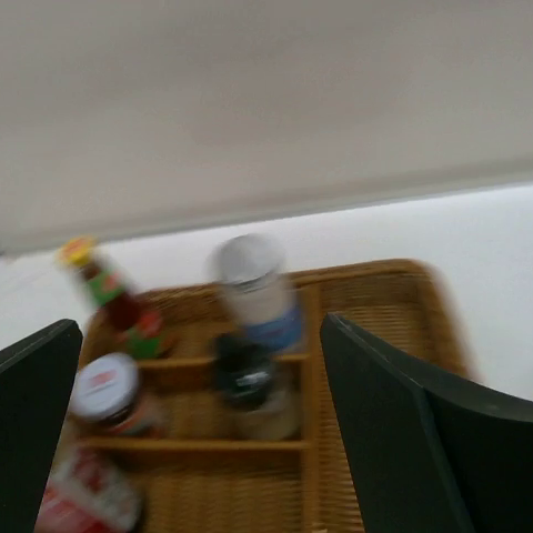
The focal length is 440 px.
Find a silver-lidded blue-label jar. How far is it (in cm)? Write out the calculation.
Pixel: (260, 297)
Endpoints: (229, 307), (290, 286)
Apparent size = sqrt((290 - 229)^2 + (307 - 286)^2) = 65 px
True size ≈ 6.0 cm
Distance from the camera = focal length * true size / apparent size = 440 * 6.0 / 65 = 40.6 cm
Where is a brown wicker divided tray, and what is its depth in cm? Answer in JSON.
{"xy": [210, 482], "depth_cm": 40.7}
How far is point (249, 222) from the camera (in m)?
0.669
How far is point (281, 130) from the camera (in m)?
0.583
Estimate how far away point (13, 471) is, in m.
0.100
